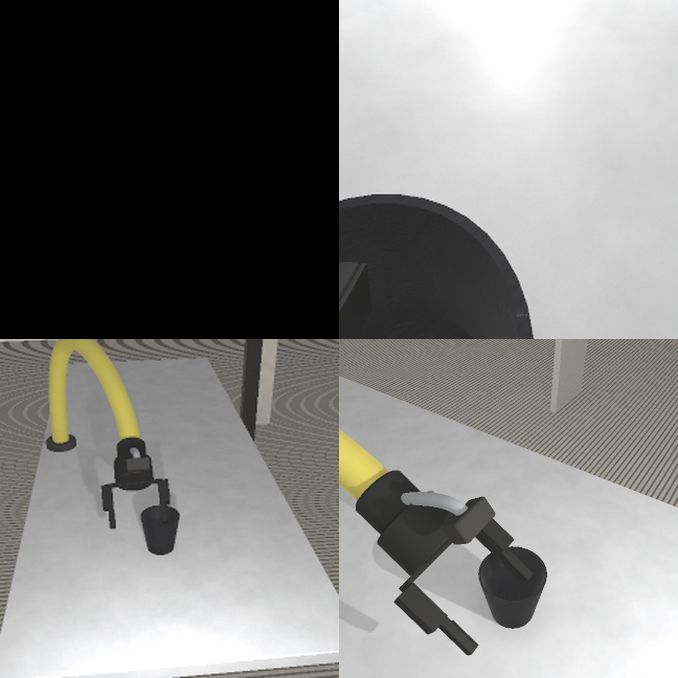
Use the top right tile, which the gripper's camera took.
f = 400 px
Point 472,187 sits 0.214 meters from the camera.
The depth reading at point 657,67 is 0.257 meters.
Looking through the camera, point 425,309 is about 0.168 meters away.
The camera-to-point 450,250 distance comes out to 0.126 meters.
